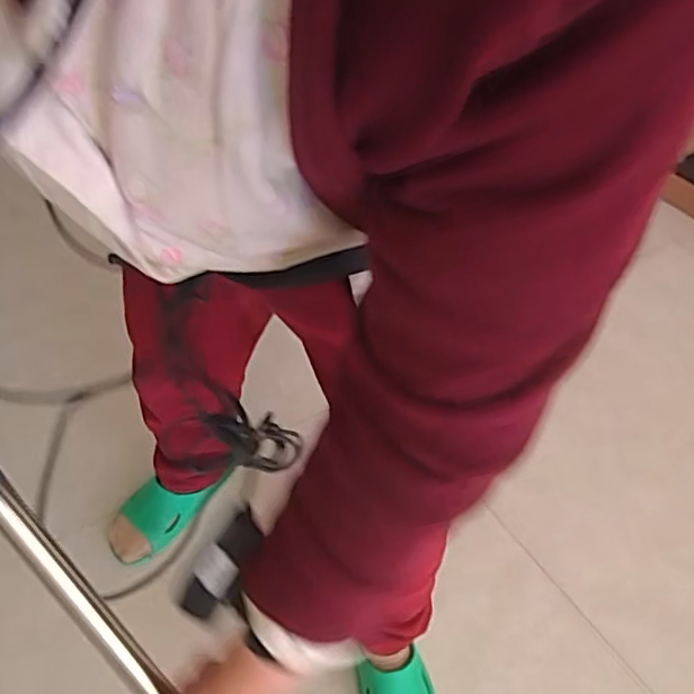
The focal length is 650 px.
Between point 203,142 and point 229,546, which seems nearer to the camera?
point 203,142

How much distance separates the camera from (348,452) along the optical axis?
0.334 metres

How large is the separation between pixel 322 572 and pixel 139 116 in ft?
0.792

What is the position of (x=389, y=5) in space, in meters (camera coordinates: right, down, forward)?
(0.010, -0.083, 0.158)

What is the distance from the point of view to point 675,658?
999 millimetres

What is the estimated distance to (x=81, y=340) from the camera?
4.854ft

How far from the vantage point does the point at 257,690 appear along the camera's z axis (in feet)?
1.268

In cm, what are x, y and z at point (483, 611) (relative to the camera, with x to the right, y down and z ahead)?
(21.2, 40.9, 100.5)

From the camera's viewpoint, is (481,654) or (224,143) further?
(481,654)

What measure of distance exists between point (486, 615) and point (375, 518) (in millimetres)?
786

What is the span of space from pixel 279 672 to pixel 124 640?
12.1 centimetres

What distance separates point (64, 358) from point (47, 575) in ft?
3.670

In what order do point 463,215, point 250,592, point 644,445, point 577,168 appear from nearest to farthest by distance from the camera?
1. point 577,168
2. point 463,215
3. point 250,592
4. point 644,445

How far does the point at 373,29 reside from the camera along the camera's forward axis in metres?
0.164

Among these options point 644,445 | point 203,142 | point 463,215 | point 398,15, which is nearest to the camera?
point 398,15

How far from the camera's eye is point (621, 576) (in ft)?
3.580

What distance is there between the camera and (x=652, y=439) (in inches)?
52.20

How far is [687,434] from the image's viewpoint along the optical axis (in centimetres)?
136.4

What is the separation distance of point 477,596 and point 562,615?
0.136 meters

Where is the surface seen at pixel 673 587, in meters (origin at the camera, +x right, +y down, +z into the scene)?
(0.550, 0.406, 1.094)

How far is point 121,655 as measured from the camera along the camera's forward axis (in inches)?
16.88

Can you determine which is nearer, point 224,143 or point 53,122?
point 224,143

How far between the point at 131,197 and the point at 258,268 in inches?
3.62
